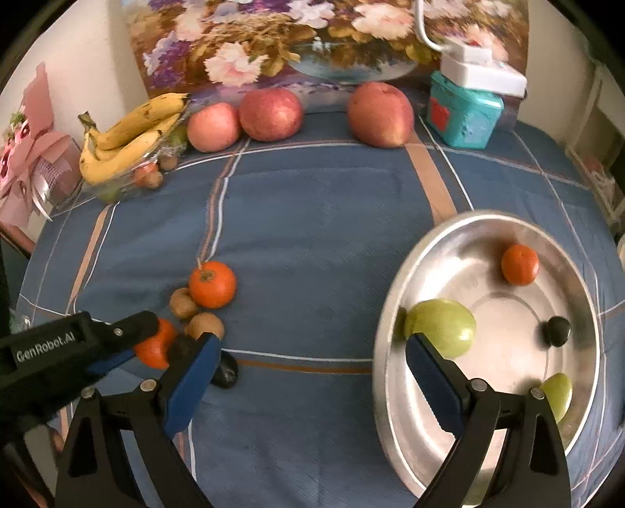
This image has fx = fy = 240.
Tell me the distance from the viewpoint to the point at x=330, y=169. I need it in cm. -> approximately 22.0 centimetres
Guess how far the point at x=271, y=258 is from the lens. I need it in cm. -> approximately 18.7 centimetres
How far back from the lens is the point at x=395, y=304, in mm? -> approximately 132 millimetres
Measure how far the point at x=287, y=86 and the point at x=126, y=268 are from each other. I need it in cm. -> approximately 29.9 centimetres
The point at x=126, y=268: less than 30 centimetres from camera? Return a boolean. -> true
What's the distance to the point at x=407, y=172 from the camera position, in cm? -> approximately 20.8 centimetres
